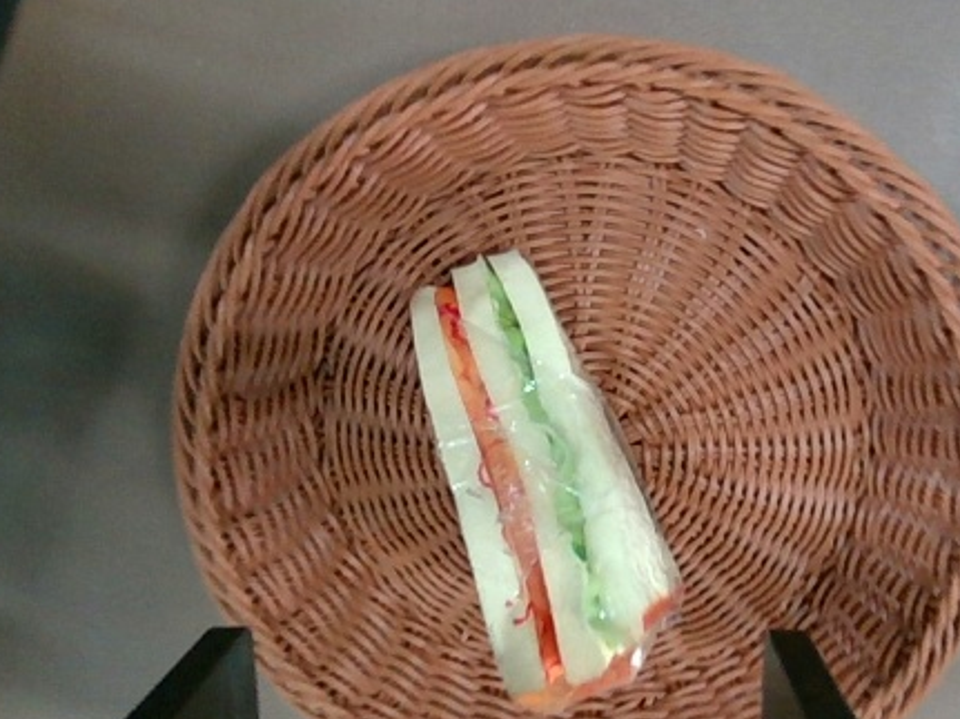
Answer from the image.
> Would a small pan to the right move the basket near <820, 263> closer to the edge of the picture?
no
> Which side of the basket near <820, 263> would you tap to send it away from the middle of the picture, left or right?
left
